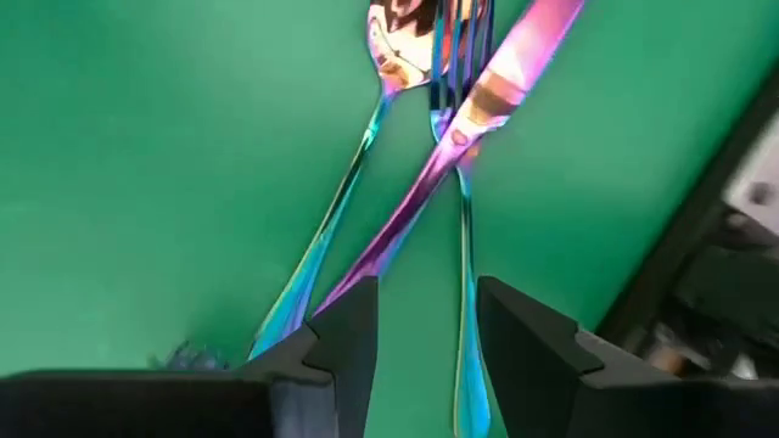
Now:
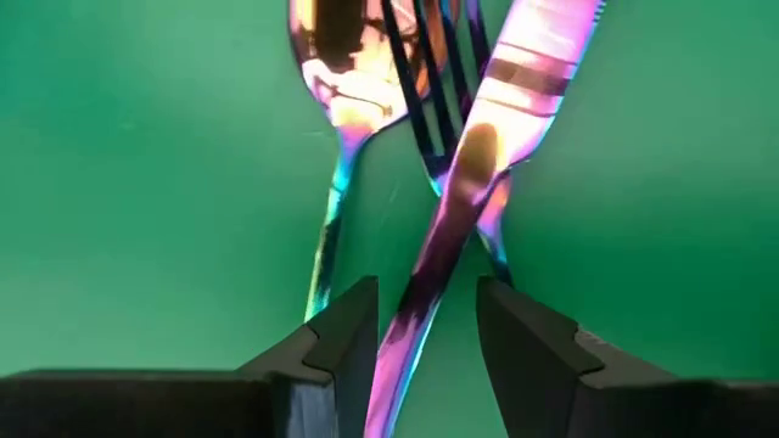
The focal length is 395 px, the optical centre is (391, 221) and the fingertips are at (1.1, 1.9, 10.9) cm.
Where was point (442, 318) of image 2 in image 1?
[411, 244]
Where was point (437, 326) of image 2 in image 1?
[406, 248]
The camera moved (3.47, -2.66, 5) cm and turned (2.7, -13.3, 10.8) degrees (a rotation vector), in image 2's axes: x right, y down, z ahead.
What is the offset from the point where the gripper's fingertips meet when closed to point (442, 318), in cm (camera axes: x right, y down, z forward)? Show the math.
Match in image 1: (411, 244)
Lens distortion: small
Without the rotation = (411, 244) rotated by (-2.7, 13.3, -10.8) degrees = (511, 251)
Parallax in x = 511 - 442 = 69 px
Pixels from centre = 511 - 391 = 120 px
Depth = (focal length · move right - pixels from centre · move ahead) / parallax = (395 · 3.47 - 120 · 5) / 69 = (1370.65 - 600) / 69 = 770.65 / 69 = 11.2 cm
Right of the camera = (x - centre x) · depth / focal length = (442 - 391) · 11.2 / 395 = 1.4 cm
Down from the camera = (y - centre y) · depth / focal length = (318 - 221) · 11.2 / 395 = 2.8 cm
Offset = (right, down, depth) - fingertips = (1.4, 2.8, 11.2) - (1.1, 1.9, 10.9) = (0.3, 0.9, 0.3) cm
Between the fingers? yes
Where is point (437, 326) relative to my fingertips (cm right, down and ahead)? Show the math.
Match in image 1: (406, 248)
Lens distortion: small
Without the rotation = (406, 248) rotated by (-2.7, 13.3, -10.8) degrees = (507, 256)
Parallax in x = 507 - 437 = 70 px
Pixels from centre = 507 - 391 = 116 px
Depth = (focal length · move right - pixels from centre · move ahead) / parallax = (395 · 3.47 - 116 · 5) / 70 = (1370.65 - 580) / 70 = 790.65 / 70 = 11.3 cm
Right of the camera = (x - centre x) · depth / focal length = (437 - 391) · 11.3 / 395 = 1.3 cm
Down from the camera = (y - centre y) · depth / focal length = (326 - 221) · 11.3 / 395 = 3.0 cm
Offset = (right, down, depth) - fingertips = (1.3, 3.0, 11.3) - (1.1, 1.9, 10.9) = (0.2, 1.1, 0.4) cm
Between the fingers? maybe
